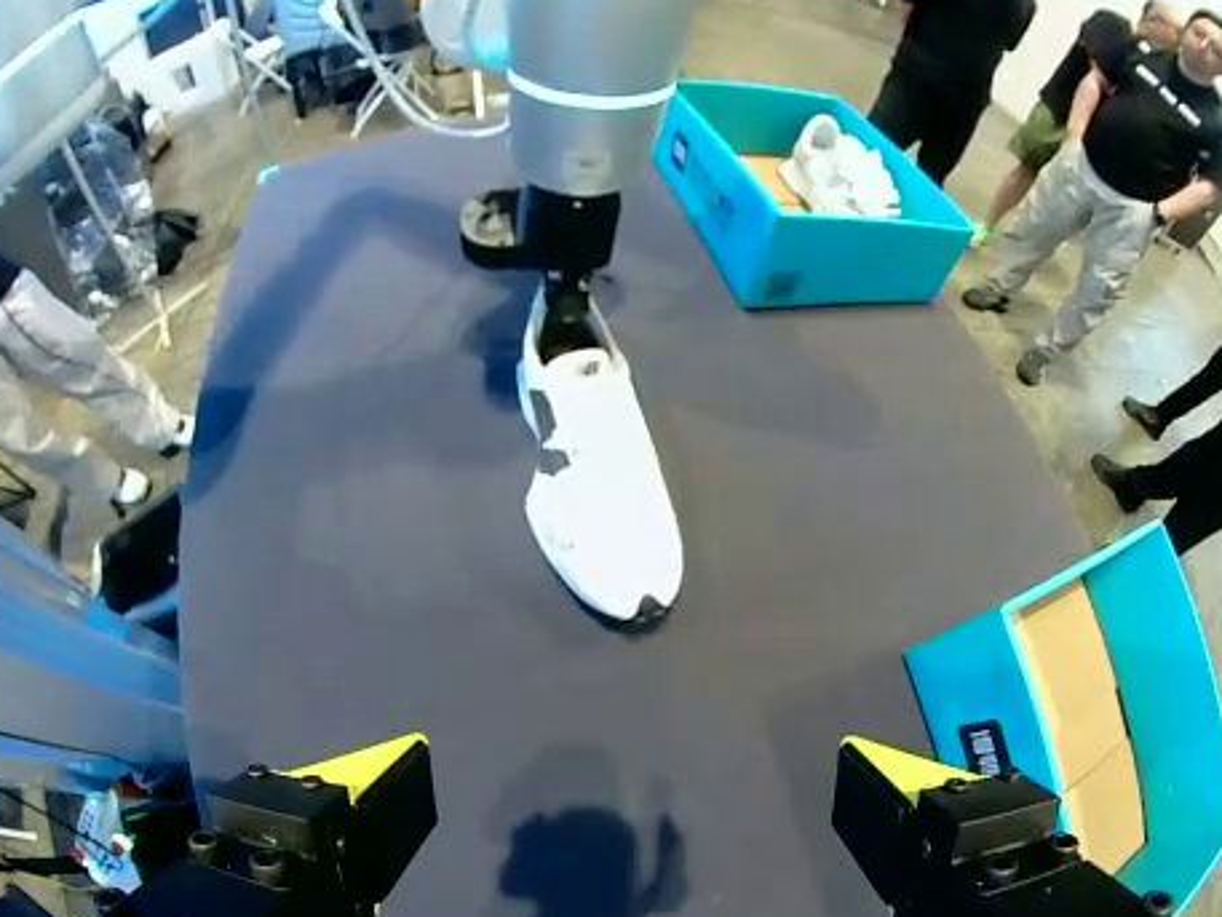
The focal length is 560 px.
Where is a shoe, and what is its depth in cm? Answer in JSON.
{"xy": [602, 461], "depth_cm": 40.6}
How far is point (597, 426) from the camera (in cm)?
40.9
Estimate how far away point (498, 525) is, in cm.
47.0
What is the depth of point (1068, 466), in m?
1.622
